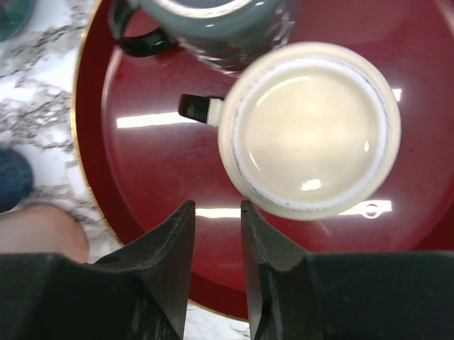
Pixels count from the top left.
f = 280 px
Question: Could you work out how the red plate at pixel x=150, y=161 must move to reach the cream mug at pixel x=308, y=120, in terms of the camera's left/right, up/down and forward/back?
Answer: 104 mm right / 17 mm up / 93 mm back

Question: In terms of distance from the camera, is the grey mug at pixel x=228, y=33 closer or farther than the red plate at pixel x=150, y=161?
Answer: closer

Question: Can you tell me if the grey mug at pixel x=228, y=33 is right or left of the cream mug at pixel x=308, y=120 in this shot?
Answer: left

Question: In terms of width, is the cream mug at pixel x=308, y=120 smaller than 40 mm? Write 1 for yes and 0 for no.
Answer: 0

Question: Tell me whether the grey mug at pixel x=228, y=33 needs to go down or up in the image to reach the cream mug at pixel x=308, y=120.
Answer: down

